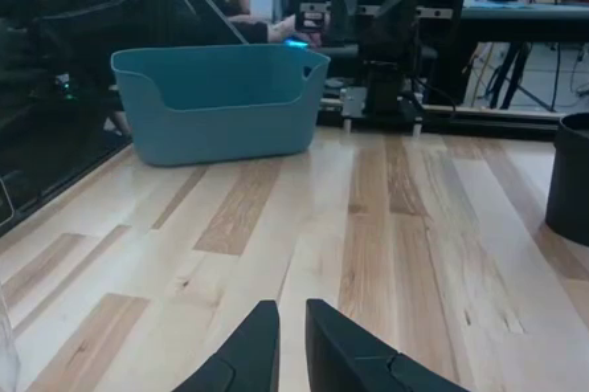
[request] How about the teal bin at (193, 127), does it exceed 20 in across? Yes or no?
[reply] No
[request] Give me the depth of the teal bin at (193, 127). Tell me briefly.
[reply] It's roughly 20.6 in from the lens.
